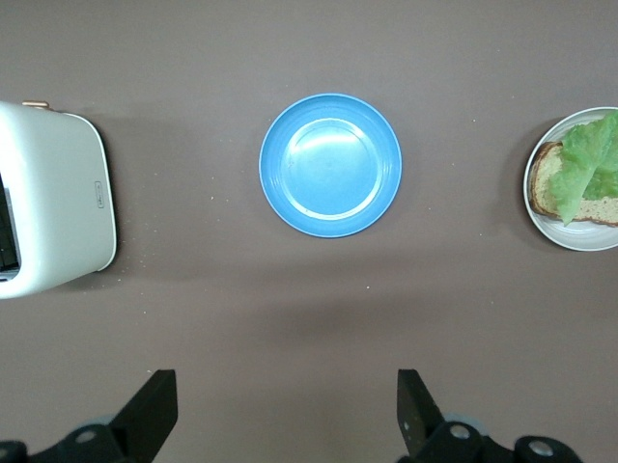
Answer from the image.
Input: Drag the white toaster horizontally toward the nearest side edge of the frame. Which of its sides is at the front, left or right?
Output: Left
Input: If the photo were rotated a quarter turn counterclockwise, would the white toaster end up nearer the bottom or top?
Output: Bottom
